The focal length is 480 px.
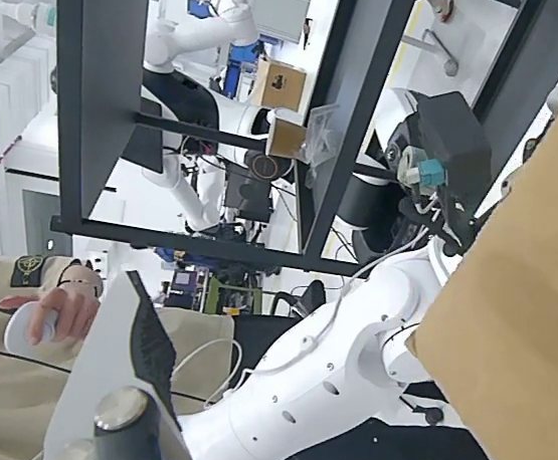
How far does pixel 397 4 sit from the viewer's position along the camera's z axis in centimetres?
55.4

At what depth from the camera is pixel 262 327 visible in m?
0.929

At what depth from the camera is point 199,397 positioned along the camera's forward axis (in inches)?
33.23

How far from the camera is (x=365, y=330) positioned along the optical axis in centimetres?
38.2

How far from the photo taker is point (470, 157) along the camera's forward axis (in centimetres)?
26.7

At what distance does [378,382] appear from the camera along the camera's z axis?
15.70 inches

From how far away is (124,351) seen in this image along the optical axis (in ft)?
0.348
